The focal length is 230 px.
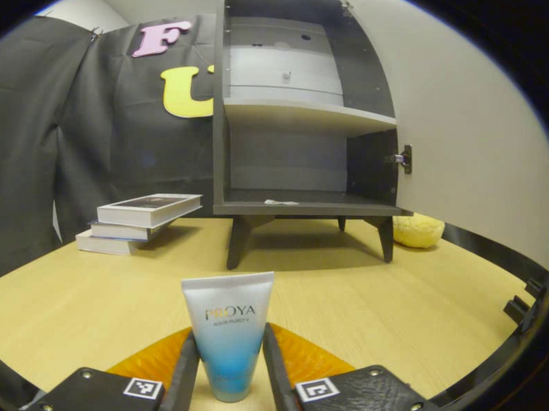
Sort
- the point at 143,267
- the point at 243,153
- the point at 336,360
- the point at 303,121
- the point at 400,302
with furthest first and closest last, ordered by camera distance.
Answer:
the point at 243,153 > the point at 303,121 > the point at 143,267 > the point at 400,302 > the point at 336,360

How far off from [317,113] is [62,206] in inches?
44.38

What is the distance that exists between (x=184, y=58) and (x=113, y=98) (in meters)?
0.40

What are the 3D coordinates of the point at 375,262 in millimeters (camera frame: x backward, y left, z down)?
(-472, -245, 143)

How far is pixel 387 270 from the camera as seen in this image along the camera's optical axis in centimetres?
42.8

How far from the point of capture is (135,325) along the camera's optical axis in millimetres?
211

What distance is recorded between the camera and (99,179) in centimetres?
76.0

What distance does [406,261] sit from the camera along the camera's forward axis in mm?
471

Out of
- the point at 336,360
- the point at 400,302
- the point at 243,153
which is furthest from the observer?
the point at 243,153

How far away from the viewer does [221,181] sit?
374mm

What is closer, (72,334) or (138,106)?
(72,334)

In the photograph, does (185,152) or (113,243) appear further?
(185,152)

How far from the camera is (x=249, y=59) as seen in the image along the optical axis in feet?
1.96

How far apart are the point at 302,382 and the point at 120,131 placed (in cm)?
105.0

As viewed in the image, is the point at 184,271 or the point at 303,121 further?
the point at 303,121

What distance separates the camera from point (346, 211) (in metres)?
0.40

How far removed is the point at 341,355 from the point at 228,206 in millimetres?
308

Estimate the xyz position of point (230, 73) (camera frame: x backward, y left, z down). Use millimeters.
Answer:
(-581, 112, -481)

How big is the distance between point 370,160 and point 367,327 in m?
0.44

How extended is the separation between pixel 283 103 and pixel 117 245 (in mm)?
509

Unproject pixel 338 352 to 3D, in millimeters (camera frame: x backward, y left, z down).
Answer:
(-202, -88, 191)

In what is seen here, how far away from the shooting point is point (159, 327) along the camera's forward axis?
0.22m

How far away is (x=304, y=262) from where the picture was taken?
1.536 feet
